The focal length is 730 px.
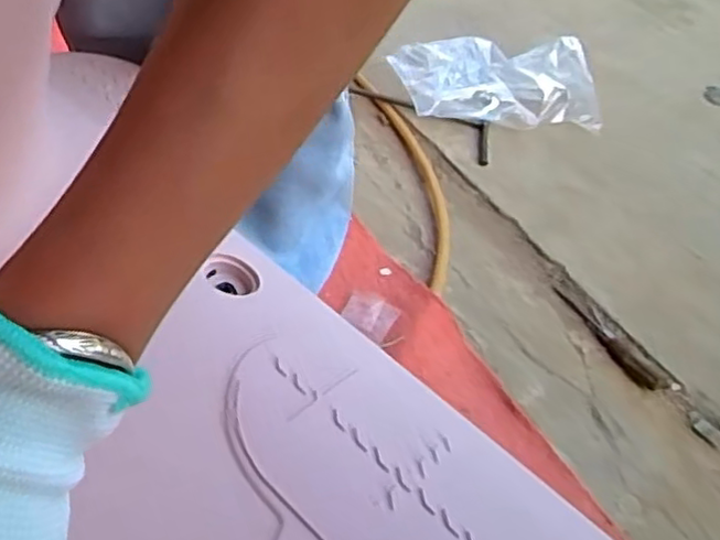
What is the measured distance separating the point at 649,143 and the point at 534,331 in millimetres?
518

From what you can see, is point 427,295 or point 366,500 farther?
point 427,295

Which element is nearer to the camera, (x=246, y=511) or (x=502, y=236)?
(x=246, y=511)

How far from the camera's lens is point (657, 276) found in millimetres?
953

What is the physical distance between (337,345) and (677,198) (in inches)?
36.00

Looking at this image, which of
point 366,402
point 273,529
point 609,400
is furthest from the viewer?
point 609,400

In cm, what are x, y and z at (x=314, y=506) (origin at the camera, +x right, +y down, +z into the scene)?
(-1.6, 7.8, 24.4)

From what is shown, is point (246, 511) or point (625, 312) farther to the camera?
point (625, 312)

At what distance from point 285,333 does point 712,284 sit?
2.576ft

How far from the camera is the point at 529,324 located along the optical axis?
33.93 inches

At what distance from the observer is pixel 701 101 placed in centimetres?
127.3

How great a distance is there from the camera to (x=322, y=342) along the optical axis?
0.308m

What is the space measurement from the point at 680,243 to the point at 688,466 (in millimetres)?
361

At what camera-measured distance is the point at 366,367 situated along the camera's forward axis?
307mm

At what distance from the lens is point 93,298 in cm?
15.0

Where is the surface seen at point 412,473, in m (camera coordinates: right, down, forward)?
(0.017, 0.072, 0.267)

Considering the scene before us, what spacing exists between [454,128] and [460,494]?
0.884 meters

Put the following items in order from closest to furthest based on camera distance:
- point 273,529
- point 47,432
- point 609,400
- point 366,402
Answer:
point 47,432 < point 273,529 < point 366,402 < point 609,400

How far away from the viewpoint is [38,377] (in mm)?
140

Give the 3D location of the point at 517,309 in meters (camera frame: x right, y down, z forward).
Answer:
(0.170, 0.044, 0.877)

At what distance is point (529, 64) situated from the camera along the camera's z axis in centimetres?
120.3

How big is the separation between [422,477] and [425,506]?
0.43 inches

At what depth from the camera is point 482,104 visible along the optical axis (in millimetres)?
1080
